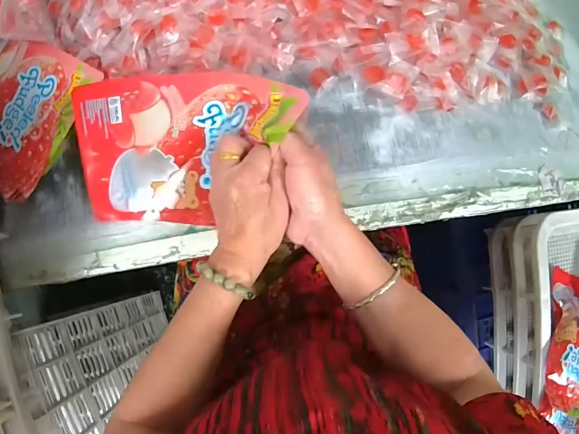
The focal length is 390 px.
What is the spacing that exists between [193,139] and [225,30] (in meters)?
0.132

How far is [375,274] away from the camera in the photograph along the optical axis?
0.976ft

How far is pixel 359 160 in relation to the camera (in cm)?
40.1

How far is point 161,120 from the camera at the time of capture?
33.8 centimetres

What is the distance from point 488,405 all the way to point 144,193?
14.51 inches

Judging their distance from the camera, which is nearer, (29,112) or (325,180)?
(325,180)

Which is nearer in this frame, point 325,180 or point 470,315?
point 325,180

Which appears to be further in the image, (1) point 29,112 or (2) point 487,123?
(2) point 487,123

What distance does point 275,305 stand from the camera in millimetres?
472

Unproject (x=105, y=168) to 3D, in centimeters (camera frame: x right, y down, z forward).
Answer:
(-17.9, -5.2, 35.1)

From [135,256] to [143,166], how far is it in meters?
0.099

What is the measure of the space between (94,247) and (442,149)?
1.317 ft

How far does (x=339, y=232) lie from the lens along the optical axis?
0.299 meters

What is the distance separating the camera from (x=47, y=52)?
347 mm

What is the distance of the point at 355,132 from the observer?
405 millimetres

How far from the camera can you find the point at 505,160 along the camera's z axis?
1.326 ft

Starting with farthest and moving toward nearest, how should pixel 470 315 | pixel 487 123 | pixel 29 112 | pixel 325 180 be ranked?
pixel 470 315, pixel 487 123, pixel 29 112, pixel 325 180

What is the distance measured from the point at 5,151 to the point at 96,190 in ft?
0.428

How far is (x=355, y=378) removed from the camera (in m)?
0.244

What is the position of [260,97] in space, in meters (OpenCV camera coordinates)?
(-0.024, -0.107, 0.332)

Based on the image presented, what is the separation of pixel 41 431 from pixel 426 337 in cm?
48.3

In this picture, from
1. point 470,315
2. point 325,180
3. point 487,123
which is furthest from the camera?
point 470,315

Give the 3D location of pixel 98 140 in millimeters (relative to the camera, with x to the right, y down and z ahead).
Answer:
(-177, -77, 329)
